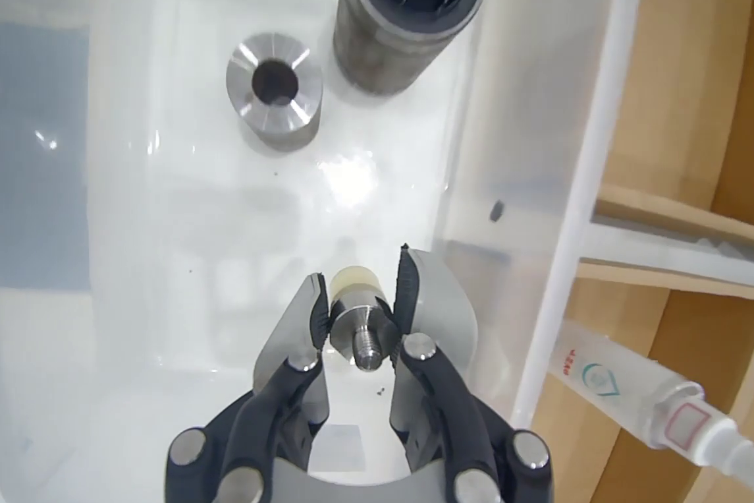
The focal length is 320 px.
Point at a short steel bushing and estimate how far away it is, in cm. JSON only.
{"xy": [275, 97], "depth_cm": 12.9}
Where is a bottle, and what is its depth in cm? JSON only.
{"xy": [654, 402], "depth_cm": 14.5}
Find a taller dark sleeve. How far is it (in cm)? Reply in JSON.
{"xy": [403, 13], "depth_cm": 10.8}
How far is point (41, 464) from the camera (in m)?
0.194
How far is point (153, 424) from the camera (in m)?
0.201
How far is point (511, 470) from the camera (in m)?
0.066
